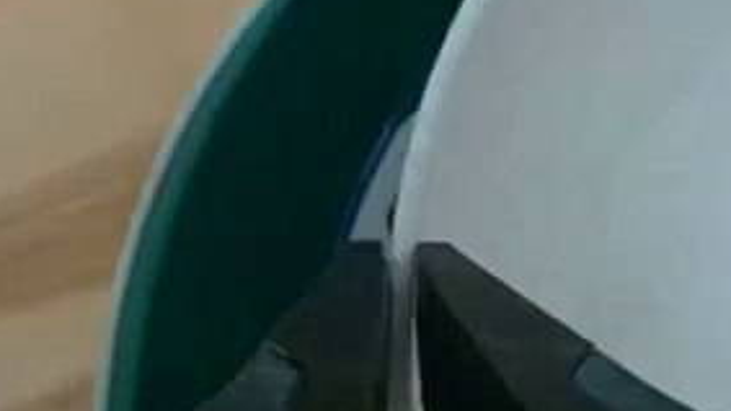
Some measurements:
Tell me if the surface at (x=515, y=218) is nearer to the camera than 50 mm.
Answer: no
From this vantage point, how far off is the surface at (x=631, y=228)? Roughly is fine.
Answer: It's about 13 cm away.
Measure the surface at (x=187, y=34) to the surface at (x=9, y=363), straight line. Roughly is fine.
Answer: 8 cm or so.
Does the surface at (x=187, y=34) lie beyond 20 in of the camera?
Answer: no
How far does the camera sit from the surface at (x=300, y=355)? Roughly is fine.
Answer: Depth: 7 cm.
